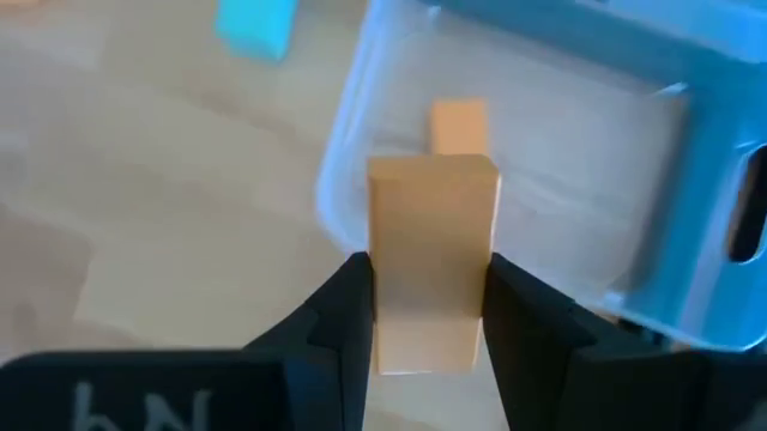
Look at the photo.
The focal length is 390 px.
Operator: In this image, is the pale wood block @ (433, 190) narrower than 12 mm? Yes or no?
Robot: No
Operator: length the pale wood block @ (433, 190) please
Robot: 60 mm.
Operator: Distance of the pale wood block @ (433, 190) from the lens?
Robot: The depth is 90 mm.
